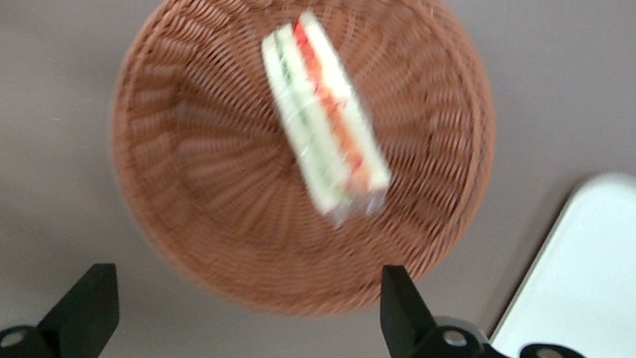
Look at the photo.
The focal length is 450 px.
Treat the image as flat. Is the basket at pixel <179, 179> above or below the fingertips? above
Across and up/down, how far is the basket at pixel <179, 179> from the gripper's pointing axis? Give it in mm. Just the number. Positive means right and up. [-80, -31]
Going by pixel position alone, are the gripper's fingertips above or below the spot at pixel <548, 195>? below
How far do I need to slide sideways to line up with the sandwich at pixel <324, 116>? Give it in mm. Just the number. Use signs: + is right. 38
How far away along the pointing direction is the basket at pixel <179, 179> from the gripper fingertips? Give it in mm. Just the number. 229
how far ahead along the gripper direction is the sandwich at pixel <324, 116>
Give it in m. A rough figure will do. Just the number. 0.13
